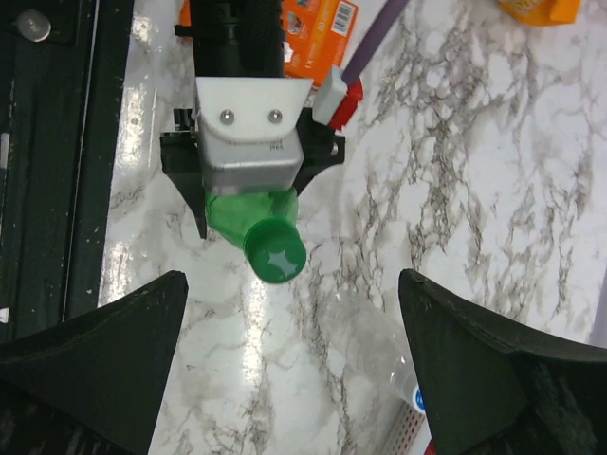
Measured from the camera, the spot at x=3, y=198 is 15.0 inches away.
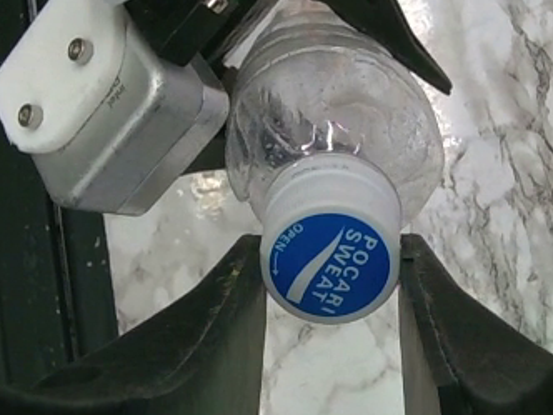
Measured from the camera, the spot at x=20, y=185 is 18.6 inches away.
